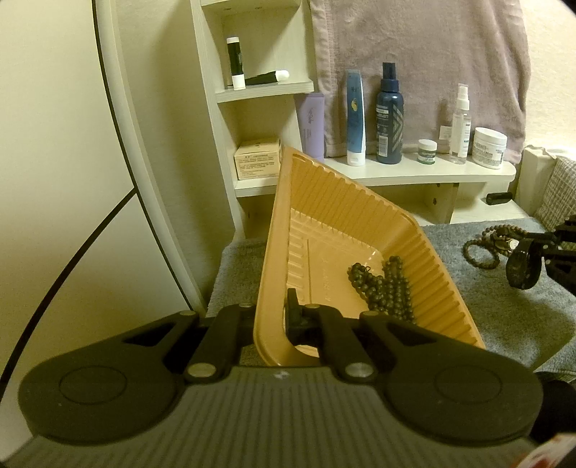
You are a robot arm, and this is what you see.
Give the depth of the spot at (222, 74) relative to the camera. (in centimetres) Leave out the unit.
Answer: 30.8
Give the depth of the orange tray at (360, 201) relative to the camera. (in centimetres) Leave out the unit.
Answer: 33.1
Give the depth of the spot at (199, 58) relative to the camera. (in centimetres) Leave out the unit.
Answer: 25.2
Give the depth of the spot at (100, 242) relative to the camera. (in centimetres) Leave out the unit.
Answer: 30.7
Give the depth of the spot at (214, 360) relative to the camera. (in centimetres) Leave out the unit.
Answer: 6.1
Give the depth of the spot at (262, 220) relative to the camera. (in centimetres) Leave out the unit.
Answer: 44.2
